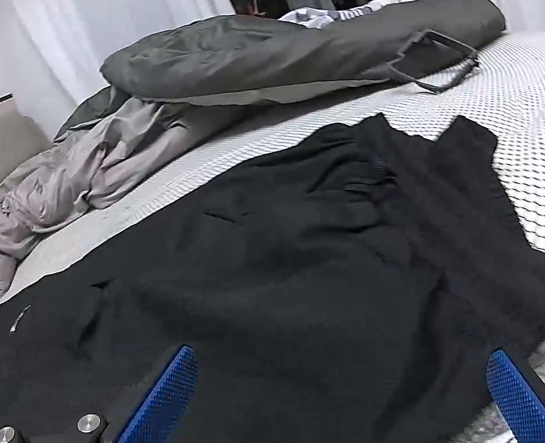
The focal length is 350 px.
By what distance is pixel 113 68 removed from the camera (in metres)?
1.012

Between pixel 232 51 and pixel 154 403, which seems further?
pixel 232 51

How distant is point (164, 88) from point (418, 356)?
800 millimetres

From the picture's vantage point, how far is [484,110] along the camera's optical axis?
36.0 centimetres

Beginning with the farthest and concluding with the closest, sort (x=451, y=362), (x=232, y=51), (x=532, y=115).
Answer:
(x=232, y=51), (x=532, y=115), (x=451, y=362)

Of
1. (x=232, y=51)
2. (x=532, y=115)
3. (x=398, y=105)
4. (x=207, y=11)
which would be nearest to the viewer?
(x=532, y=115)

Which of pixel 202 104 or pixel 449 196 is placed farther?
pixel 202 104

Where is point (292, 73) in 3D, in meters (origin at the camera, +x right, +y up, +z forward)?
(0.029, 0.277, 0.621)

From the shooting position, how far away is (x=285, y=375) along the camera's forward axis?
0.151m

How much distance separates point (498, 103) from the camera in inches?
14.19

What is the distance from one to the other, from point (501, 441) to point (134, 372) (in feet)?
0.721

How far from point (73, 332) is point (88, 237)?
1.603ft

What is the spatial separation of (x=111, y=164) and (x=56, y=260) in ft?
0.910

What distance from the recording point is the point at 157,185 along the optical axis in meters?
0.745

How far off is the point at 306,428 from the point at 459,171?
172 mm

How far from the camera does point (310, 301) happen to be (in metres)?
0.169

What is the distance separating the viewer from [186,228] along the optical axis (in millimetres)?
416

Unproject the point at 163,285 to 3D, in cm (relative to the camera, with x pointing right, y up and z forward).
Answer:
(-7.7, -4.3, 23.7)

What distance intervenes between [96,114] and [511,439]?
1.360m

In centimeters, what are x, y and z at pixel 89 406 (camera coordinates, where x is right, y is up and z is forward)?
(-12.9, -11.9, 19.0)

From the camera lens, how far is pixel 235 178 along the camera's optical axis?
0.470 m

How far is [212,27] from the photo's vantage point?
0.915m

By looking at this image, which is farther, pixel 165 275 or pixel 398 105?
pixel 398 105
